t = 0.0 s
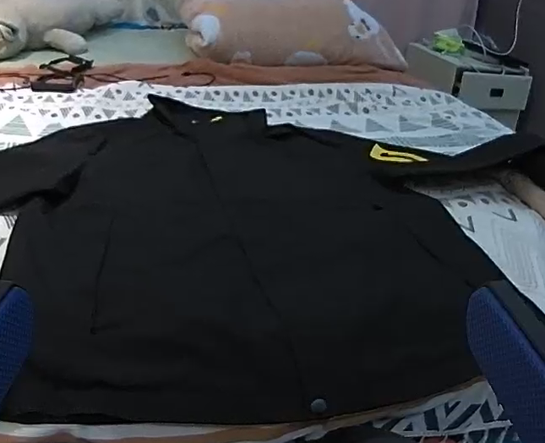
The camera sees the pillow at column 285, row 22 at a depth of 1.5 m.
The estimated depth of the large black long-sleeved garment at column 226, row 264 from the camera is 0.6 m.
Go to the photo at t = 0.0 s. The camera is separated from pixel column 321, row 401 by 0.4 m.
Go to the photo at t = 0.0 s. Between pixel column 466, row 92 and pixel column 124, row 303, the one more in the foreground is pixel column 124, row 303.
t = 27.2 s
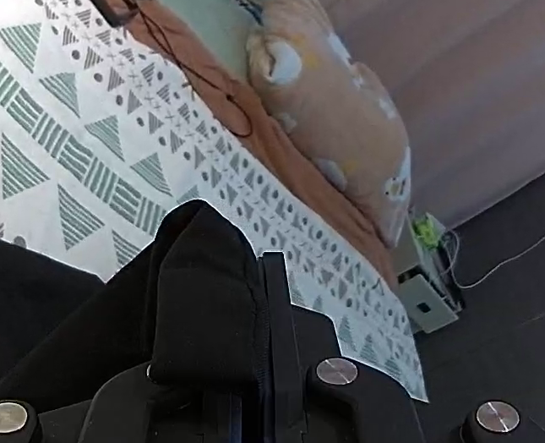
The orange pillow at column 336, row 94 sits 1.2 m from the camera.
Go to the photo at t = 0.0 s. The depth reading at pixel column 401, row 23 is 2.2 m.
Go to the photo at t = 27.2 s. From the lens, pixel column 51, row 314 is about 0.4 m away.
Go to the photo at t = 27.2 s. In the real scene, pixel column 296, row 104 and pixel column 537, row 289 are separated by 1.4 m, point to point.
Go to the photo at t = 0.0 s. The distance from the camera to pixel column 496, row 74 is 1.9 m.
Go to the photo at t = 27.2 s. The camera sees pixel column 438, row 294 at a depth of 2.0 m.
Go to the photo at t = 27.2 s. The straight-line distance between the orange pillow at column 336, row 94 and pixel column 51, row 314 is 1.0 m.
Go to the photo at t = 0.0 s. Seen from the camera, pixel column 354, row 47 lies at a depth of 1.5 m.
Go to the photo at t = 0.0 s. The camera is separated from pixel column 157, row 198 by 0.7 m.
